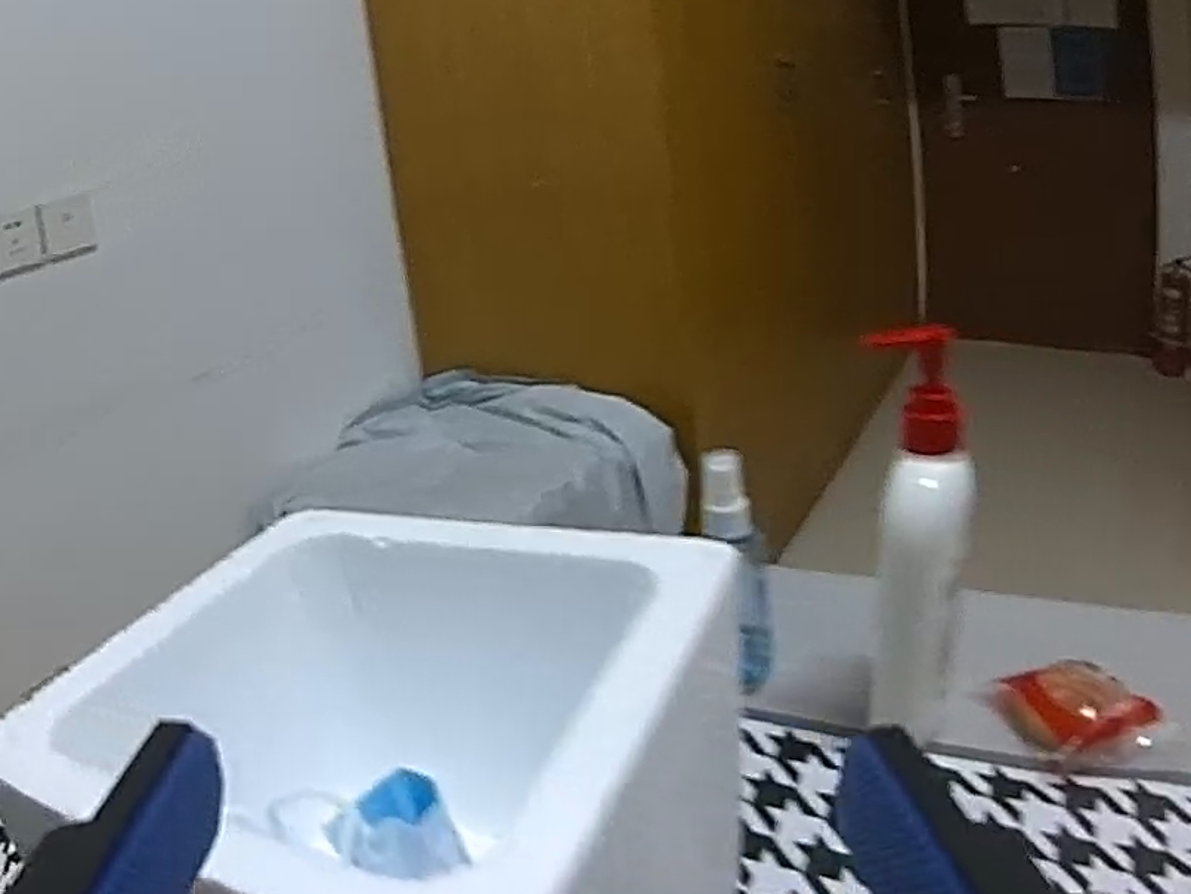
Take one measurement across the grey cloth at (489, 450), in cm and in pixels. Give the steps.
Actual size ≈ 61.1 cm
Opposite edges: (337, 447), (679, 454)
Apparent size = √((679 − 337)² + (454 − 447)²) = 342 px
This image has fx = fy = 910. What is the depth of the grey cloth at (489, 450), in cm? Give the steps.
Distance from the camera = focal length × actual size ÷ apparent size = 910 × 61.1 ÷ 342 = 162.6 cm
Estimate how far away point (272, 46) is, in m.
1.396
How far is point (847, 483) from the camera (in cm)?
246.0
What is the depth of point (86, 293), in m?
1.186
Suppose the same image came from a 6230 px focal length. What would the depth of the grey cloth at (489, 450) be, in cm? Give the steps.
Distance from the camera = focal length × actual size ÷ apparent size = 6230 × 61.1 ÷ 342 = 1113.0 cm
